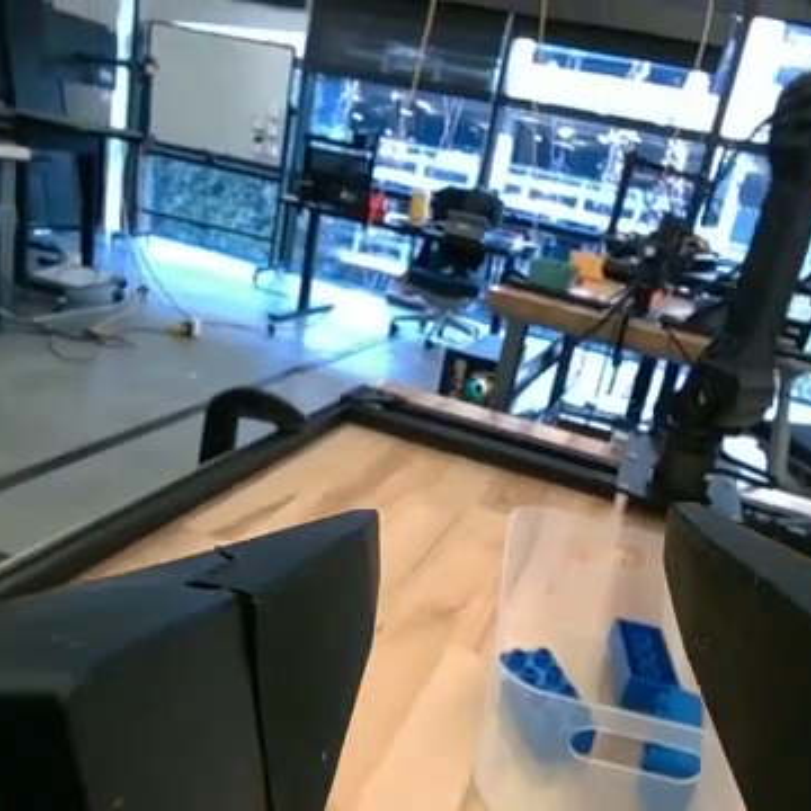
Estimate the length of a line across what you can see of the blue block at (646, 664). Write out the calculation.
Actual span ≈ 3.8 cm
Edges: (611, 670), (671, 660)
Apparent span = sqrt((671 - 611)^2 + (670 - 660)^2) = 61 px
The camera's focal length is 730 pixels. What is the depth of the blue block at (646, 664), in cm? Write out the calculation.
Depth = focal length * actual span / apparent span = 730 * 3.8 / 61 = 45.5 cm
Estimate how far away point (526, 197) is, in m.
4.231
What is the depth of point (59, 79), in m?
4.003
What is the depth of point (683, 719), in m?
0.396
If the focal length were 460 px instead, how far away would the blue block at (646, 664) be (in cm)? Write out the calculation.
Depth = focal length * actual span / apparent span = 460 * 3.8 / 61 = 28.7 cm
